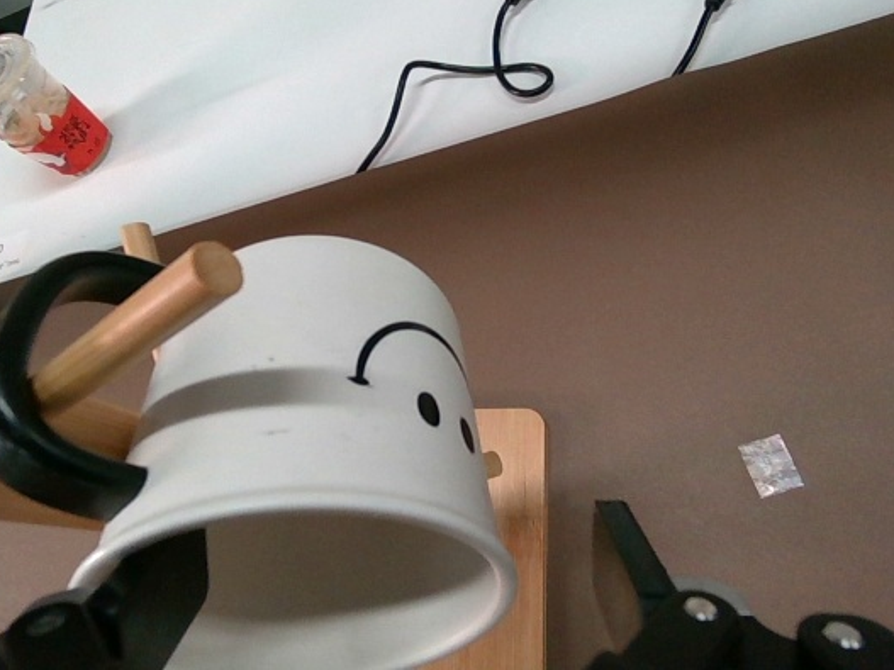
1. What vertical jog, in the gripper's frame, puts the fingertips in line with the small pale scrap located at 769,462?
down 6.2 centimetres
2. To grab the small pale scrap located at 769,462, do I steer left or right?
right
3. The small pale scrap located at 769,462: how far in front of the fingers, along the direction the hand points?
19.6 centimetres
